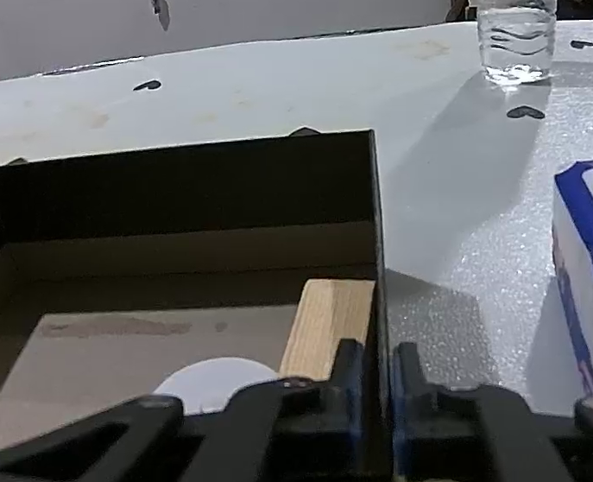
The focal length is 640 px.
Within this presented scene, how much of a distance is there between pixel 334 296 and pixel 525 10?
0.341 meters

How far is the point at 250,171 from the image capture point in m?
0.276

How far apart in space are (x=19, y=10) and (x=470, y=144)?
1.163m

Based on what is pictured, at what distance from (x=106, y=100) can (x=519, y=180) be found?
0.390 m

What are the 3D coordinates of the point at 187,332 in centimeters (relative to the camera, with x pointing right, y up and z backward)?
(-4.7, -3.9, -27.2)

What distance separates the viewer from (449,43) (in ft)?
1.912

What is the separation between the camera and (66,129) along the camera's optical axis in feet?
1.710

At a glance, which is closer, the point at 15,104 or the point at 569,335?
the point at 569,335

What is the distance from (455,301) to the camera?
26.9cm

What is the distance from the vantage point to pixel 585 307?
205 mm

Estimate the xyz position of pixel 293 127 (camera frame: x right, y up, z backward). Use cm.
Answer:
(-0.3, 8.1, -45.7)

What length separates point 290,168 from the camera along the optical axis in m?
0.273

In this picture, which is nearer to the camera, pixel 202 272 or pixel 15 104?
pixel 202 272

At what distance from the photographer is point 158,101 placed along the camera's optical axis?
21.59 inches

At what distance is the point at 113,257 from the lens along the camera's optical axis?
0.999ft

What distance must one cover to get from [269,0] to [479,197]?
0.968 meters

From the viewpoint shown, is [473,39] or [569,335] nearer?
[569,335]

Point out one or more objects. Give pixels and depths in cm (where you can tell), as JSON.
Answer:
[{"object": "grey table", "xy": [542, 194]}, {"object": "black box", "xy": [162, 194], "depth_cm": 28.6}]
